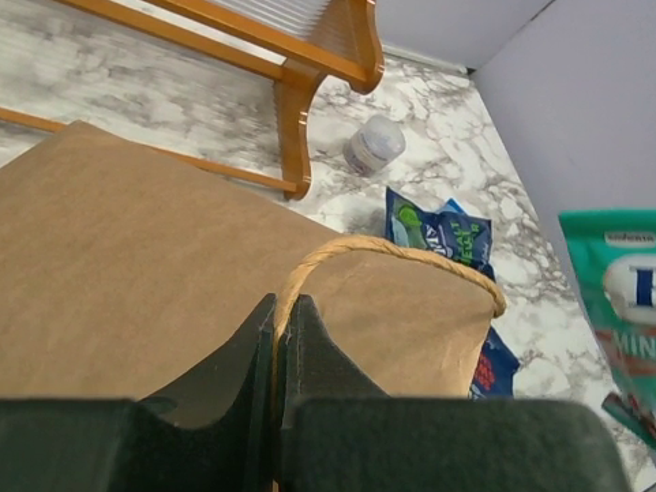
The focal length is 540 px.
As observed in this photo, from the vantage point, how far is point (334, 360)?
0.094 m

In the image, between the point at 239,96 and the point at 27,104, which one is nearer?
the point at 27,104

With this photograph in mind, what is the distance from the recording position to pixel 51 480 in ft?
0.097

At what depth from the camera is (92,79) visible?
1.677 feet

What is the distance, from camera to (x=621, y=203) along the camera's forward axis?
0.836 metres

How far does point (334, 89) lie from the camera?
735 mm

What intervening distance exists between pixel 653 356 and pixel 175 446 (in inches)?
10.51

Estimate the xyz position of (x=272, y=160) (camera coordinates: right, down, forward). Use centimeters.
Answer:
(-6.4, -9.7, 60.2)

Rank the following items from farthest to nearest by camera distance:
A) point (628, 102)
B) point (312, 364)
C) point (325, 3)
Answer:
point (628, 102) → point (325, 3) → point (312, 364)

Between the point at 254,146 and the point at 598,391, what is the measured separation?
595 mm

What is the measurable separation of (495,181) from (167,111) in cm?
54.5

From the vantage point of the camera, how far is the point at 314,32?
0.501 meters

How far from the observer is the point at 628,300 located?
0.248 metres

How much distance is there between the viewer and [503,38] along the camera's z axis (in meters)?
0.972

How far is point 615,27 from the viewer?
32.98 inches

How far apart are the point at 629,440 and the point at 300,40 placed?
70.3 centimetres

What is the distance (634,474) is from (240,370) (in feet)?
2.710

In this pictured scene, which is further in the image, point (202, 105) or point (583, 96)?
point (583, 96)

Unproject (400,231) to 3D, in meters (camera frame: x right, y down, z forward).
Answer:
(0.081, -0.017, 0.607)

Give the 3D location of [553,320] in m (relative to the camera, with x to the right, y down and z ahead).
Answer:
(0.326, 0.109, 0.786)

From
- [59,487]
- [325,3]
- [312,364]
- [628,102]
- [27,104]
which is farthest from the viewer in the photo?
[628,102]

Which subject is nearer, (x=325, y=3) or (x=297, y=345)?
(x=297, y=345)

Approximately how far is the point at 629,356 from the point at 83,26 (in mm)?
555
